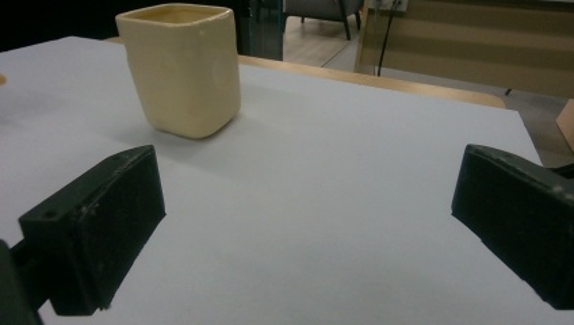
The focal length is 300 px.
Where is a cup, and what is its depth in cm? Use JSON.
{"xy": [182, 67], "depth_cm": 25.0}
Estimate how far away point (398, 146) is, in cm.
29.2
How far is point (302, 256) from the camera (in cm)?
19.0
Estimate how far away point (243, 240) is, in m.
0.201
